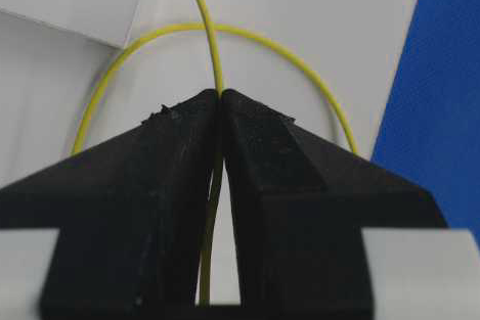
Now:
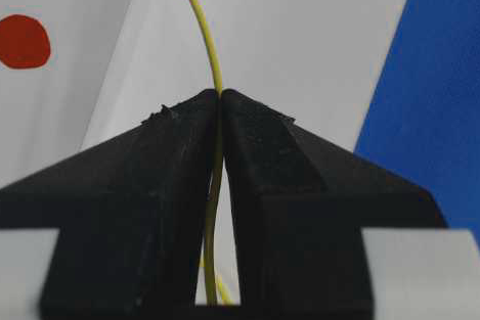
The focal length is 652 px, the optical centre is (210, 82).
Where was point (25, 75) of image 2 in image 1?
out of view
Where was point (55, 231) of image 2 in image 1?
on the gripper
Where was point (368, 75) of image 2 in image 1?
out of view
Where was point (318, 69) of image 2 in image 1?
out of view
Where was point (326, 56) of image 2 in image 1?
out of view
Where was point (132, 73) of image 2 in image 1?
out of view
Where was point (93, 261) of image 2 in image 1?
on the gripper
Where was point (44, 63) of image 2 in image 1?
out of view
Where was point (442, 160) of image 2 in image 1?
out of view
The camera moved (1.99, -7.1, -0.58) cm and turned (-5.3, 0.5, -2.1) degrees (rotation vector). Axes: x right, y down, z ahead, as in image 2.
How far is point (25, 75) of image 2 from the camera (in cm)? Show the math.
In image 1: out of view, so can't triangulate
Estimated depth ≈ 18.8 cm
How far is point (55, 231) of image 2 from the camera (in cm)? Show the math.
In image 1: it moves with the camera, so can't triangulate
Estimated depth ≈ 7.0 cm
